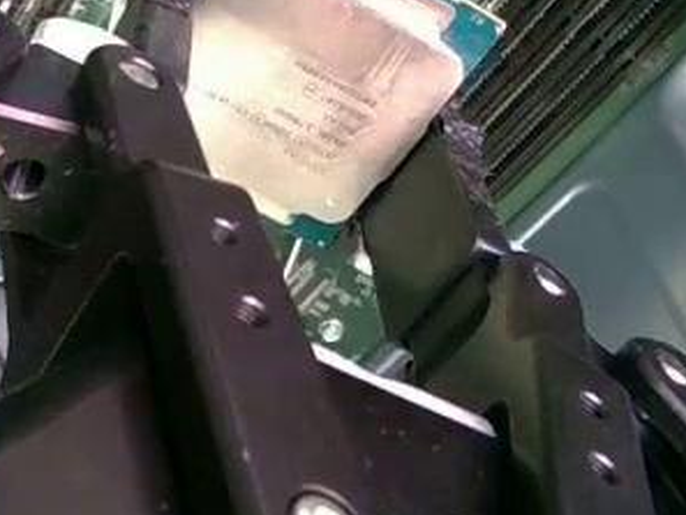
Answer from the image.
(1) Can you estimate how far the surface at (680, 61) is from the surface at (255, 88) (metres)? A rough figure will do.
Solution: About 0.14 metres.
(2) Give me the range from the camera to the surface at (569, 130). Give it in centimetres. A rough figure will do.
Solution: The surface at (569, 130) sits about 25 centimetres away.
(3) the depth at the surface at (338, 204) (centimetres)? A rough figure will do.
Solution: Maybe 16 centimetres.
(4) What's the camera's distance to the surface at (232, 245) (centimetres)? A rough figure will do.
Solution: That's 8 centimetres.
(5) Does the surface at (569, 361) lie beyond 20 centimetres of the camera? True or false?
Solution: false
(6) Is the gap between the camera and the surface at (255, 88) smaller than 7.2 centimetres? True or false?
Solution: false
